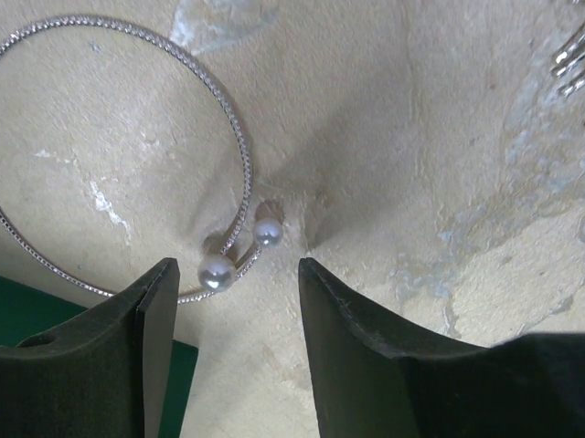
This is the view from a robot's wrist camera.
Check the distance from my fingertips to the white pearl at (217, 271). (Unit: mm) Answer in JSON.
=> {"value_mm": 10}
